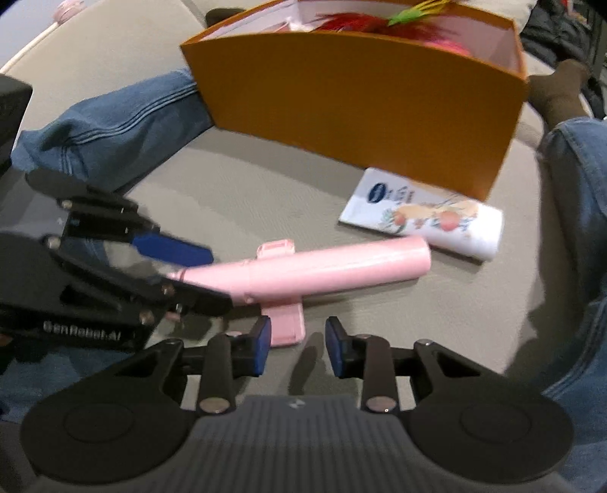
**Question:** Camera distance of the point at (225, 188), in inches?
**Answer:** approx. 10.0 inches

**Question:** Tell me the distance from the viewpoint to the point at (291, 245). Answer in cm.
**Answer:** approx. 19.6 centimeters

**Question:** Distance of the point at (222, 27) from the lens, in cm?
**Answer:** approx. 23.1 centimeters

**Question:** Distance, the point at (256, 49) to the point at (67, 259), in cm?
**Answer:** approx. 18.9 centimeters

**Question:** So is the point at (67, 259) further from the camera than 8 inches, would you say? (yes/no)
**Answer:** no

